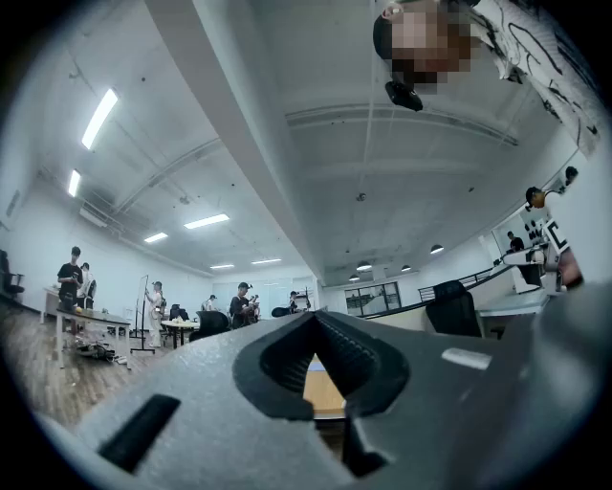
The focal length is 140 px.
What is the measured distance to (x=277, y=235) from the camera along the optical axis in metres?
5.069

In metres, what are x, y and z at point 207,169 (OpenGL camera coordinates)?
(-2.052, 1.440, -2.343)

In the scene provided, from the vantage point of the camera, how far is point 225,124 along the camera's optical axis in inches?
25.50

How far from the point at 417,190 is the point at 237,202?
482.5 cm

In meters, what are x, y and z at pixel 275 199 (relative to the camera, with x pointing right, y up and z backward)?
(-0.343, 0.417, -1.361)

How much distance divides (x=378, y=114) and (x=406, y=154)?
4.124ft

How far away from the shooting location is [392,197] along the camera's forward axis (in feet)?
11.868

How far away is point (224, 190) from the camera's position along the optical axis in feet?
9.637

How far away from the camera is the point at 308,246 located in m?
2.641

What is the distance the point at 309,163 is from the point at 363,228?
3187 mm

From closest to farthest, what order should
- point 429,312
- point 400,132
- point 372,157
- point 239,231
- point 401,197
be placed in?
point 429,312 → point 400,132 → point 372,157 → point 401,197 → point 239,231

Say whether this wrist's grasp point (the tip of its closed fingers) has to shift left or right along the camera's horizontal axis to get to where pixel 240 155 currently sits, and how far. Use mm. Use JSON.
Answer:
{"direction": "left", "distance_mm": 504}

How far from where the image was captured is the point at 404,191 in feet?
11.224

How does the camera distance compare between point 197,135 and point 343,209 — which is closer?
point 197,135

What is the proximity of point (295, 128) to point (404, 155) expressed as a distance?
7.538 feet

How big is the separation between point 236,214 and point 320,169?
2.611 meters

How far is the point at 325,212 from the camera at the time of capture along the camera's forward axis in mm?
4023

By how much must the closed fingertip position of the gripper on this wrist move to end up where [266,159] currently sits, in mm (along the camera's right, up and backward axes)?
(-348, 685, -878)

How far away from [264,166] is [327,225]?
369.5 centimetres

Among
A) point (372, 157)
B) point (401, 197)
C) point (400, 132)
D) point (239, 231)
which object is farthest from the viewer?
point (239, 231)

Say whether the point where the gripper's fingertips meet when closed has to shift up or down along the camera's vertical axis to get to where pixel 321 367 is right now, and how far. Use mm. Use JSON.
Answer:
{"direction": "down", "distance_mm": 742}

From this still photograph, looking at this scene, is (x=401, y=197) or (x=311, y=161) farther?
(x=401, y=197)

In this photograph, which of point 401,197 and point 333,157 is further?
point 401,197

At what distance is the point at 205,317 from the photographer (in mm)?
869

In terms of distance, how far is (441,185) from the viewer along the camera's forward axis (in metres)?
3.074

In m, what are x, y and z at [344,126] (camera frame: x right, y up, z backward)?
(0.553, 1.892, -1.966)

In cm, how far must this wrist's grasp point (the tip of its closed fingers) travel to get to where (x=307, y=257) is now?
310.5
